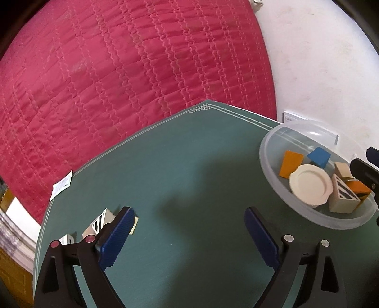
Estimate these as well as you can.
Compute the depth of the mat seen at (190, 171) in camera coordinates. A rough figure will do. Around 0.26 m.
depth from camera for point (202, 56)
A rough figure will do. Around 0.49 m.
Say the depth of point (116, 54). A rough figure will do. Around 0.37 m.
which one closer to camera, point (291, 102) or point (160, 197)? Point (160, 197).
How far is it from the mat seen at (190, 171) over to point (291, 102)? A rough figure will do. Around 0.84 m.
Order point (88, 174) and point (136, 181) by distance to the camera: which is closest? Point (136, 181).
